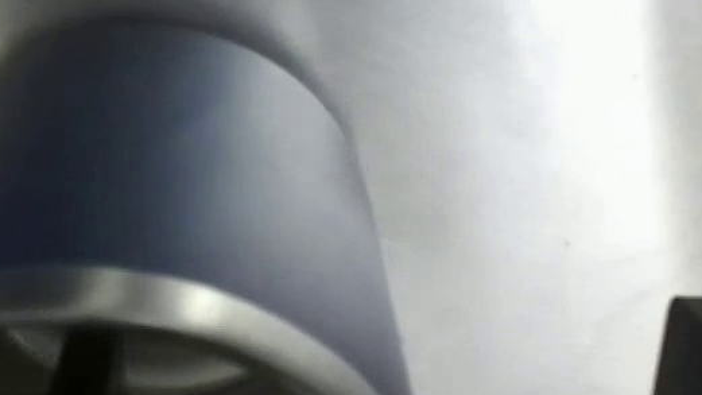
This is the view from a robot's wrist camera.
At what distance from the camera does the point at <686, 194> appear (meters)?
0.204

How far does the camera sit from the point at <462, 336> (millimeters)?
216

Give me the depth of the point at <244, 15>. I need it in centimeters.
18.1

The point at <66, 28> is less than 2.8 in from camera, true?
no

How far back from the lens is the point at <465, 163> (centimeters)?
19.8

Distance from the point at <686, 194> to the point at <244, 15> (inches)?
3.7

